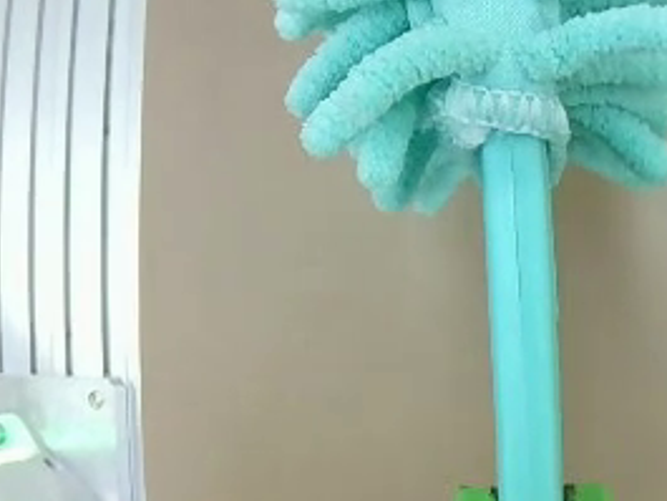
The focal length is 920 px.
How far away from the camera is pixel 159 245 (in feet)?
1.478

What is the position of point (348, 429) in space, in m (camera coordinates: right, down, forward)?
(0.006, 0.081, 0.412)

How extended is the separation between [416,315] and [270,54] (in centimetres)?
14.1

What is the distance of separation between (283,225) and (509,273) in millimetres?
298

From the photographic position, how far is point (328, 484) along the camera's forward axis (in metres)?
0.415

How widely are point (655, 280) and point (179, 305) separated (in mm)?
225

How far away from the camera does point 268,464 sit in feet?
1.402

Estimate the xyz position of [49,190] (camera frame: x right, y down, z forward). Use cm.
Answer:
(-20.8, -4.4, 64.9)

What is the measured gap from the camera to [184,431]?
17.52 inches

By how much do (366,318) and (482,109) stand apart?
0.276 metres

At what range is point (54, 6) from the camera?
64.7 centimetres

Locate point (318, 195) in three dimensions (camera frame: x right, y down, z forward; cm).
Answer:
(-0.7, -2.5, 41.9)

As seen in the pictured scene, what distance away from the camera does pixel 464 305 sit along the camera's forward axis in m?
0.392

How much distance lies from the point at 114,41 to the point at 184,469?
0.322 m

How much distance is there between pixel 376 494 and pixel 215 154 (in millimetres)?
177

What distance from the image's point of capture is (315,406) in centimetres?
41.8

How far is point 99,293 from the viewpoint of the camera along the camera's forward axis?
2.057 feet

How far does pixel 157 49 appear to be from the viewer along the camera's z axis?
0.451 m
